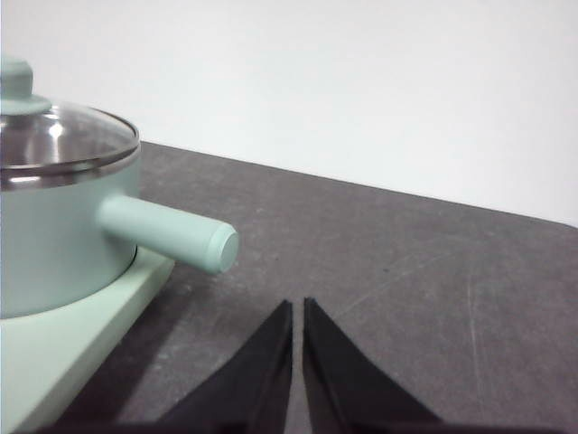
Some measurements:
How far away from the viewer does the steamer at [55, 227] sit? 22.8 centimeters
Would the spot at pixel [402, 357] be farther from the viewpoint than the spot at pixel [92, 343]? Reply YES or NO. YES
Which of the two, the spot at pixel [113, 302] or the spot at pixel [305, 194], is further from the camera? The spot at pixel [305, 194]
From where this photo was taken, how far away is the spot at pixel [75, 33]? 69.0 centimeters
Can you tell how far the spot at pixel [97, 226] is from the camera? 24.8 centimeters
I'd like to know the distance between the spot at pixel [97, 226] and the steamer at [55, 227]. 2.4 centimeters
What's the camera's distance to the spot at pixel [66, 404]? 21.8 centimeters
